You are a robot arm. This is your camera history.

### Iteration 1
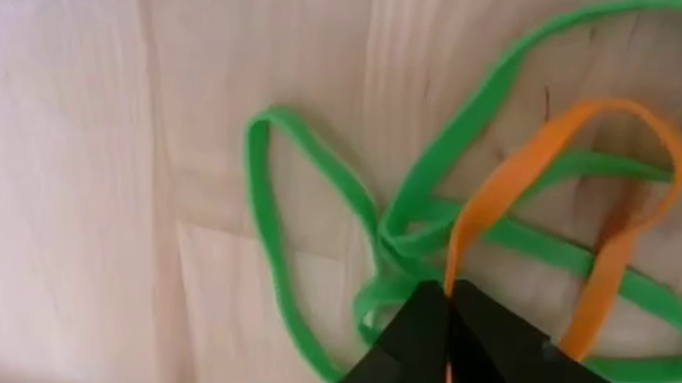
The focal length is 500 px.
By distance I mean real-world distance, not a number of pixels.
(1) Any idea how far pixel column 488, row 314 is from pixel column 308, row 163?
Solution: 5.1 cm.
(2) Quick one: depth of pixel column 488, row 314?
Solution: 8.2 cm.
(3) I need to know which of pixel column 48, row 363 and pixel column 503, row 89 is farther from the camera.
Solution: Pixel column 48, row 363.

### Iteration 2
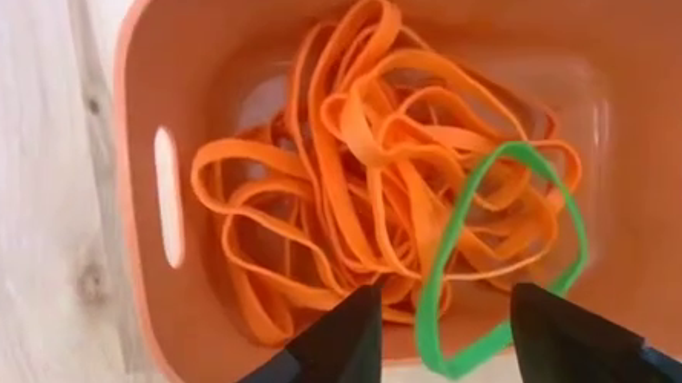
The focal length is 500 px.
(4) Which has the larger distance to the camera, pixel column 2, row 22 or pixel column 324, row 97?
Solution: Pixel column 2, row 22.
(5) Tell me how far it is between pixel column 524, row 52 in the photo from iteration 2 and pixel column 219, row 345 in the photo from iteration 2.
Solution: 12.9 cm.

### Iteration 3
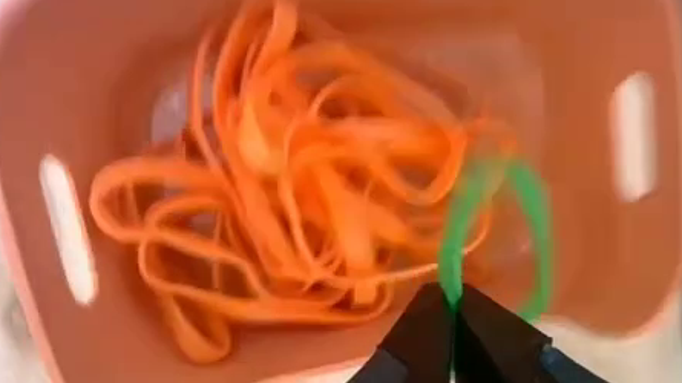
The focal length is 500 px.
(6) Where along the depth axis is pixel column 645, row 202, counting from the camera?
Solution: 12.9 cm.
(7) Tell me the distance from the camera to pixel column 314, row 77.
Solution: 13.6 cm.
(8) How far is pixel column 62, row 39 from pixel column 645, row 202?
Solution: 14.6 cm.
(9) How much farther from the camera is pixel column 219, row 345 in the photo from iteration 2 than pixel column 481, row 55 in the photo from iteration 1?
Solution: 3.2 cm.
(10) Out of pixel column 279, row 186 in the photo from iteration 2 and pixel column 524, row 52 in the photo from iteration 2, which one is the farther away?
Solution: Pixel column 524, row 52 in the photo from iteration 2.

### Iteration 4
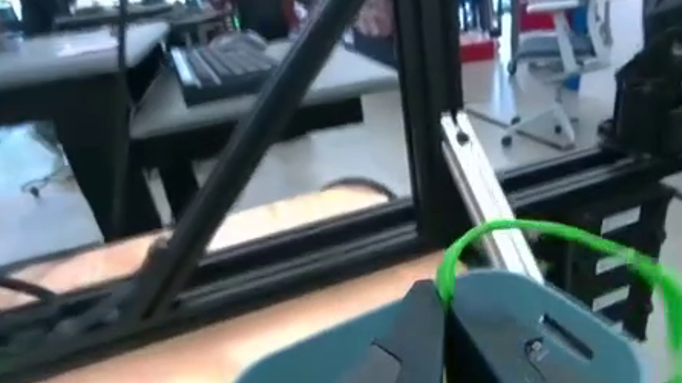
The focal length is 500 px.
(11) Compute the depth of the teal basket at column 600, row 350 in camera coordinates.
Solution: 19.4 cm.
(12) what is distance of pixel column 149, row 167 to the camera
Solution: 63.9 cm.
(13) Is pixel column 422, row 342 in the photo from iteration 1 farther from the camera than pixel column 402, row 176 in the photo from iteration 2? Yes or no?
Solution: No.
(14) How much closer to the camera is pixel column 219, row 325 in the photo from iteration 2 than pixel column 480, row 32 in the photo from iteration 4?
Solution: 417.6 cm.
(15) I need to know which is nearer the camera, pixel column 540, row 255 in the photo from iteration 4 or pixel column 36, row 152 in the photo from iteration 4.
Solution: Pixel column 540, row 255 in the photo from iteration 4.
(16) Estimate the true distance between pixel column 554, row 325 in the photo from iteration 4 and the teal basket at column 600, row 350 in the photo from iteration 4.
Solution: 3.0 cm.
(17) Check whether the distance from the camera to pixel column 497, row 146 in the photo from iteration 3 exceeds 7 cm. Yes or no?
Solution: Yes.
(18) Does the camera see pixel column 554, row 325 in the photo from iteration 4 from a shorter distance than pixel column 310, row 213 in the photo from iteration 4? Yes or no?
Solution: Yes.
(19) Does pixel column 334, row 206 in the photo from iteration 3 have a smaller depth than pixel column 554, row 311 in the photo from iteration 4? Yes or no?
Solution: Yes.
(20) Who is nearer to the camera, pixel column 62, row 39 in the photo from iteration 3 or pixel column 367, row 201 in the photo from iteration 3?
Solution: Pixel column 62, row 39 in the photo from iteration 3.
